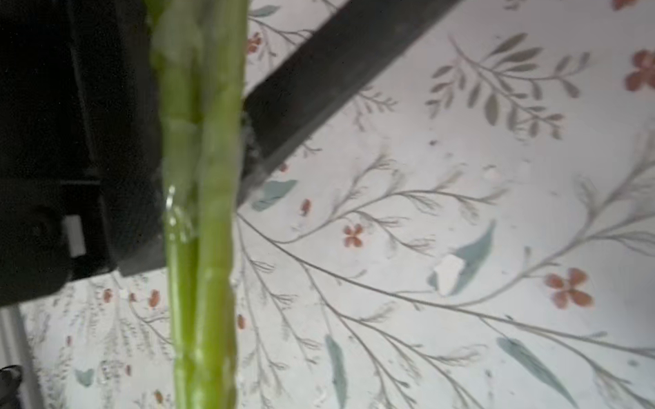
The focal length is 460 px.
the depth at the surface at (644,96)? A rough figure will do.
about 20cm
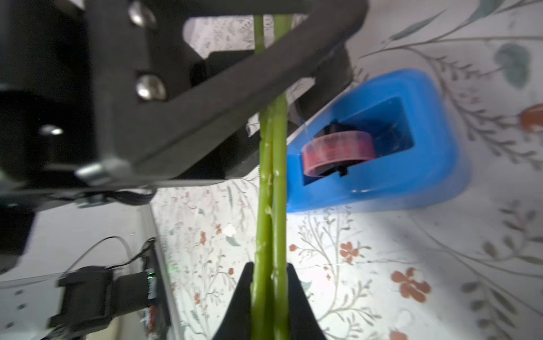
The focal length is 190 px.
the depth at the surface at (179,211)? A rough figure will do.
about 37cm
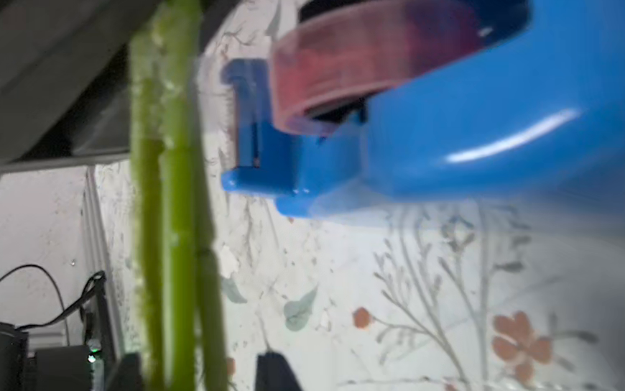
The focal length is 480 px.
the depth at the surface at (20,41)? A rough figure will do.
about 6cm
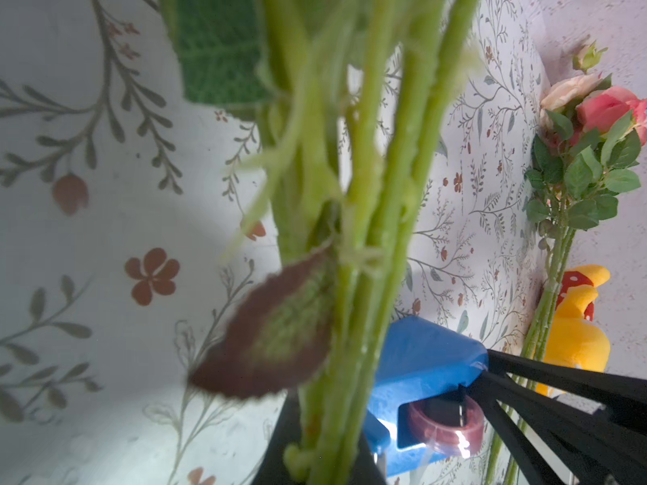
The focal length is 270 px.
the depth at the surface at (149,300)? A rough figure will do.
about 9cm
